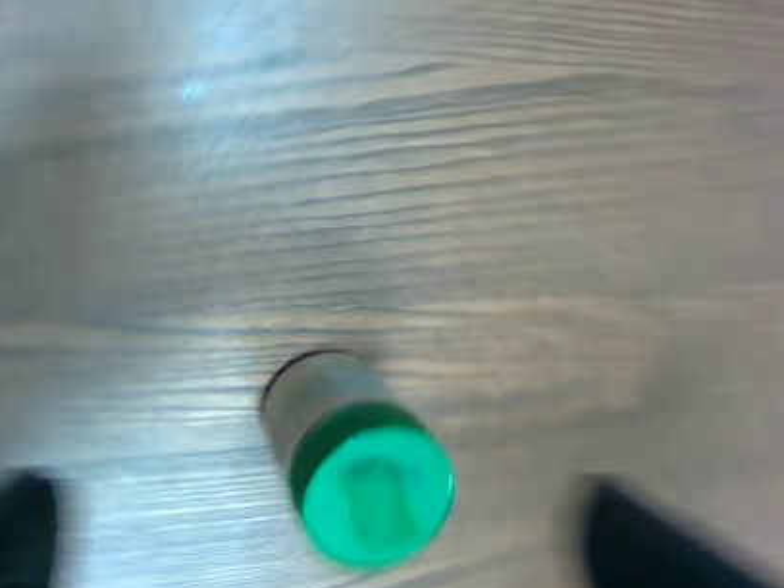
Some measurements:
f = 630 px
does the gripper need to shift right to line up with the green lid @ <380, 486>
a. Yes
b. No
a
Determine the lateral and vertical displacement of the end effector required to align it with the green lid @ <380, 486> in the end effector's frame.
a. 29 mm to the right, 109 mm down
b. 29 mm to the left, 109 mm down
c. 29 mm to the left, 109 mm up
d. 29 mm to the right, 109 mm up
a
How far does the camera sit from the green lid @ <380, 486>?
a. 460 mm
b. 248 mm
b
